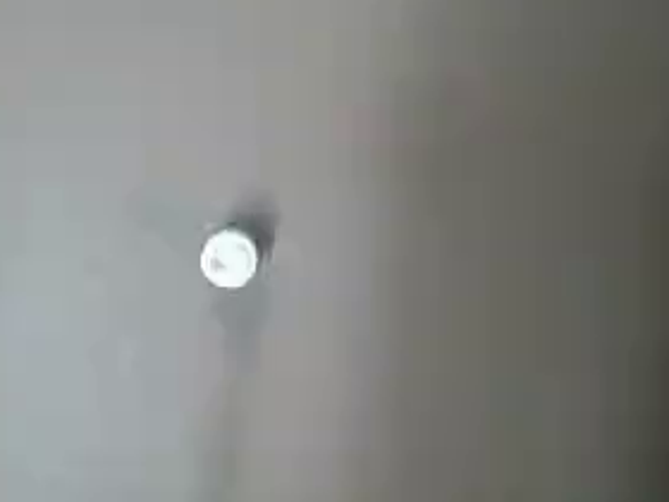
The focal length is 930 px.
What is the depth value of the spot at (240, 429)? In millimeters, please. Somewhere near 615 mm.
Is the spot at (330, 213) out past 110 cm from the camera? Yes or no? no
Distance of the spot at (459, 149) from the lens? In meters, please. The camera is 0.599 m from the spot at (459, 149).
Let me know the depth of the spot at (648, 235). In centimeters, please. Looks like 61.6 cm.
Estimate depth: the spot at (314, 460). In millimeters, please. The camera is 622 mm from the spot at (314, 460).
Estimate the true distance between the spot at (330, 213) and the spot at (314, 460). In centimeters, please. Best guess: 16.5 cm.
